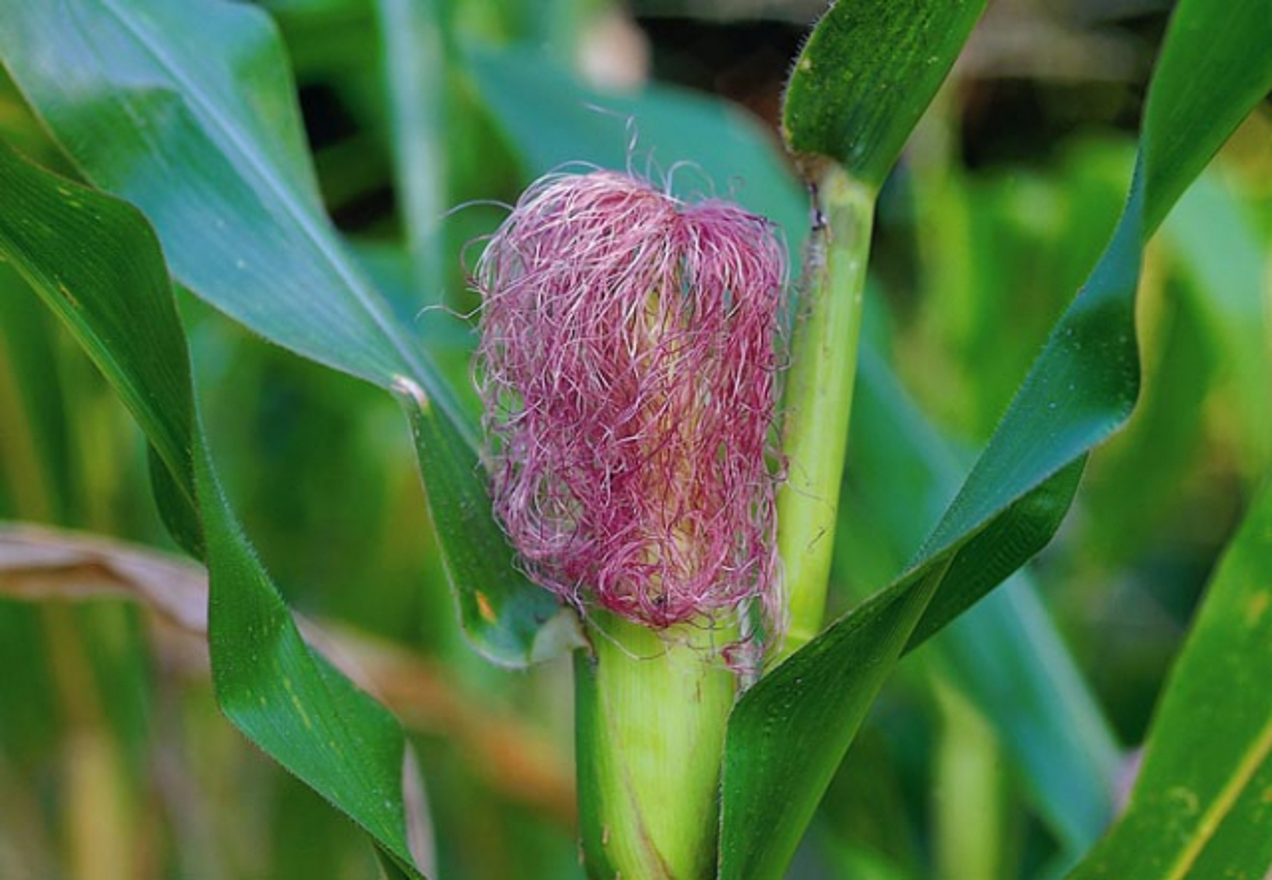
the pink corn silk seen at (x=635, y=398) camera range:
485 mm
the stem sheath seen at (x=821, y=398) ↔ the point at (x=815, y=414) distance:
4 mm
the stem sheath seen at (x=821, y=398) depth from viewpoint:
498 mm
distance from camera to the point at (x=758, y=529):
494 mm
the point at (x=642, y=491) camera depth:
492 mm
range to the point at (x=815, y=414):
499 mm
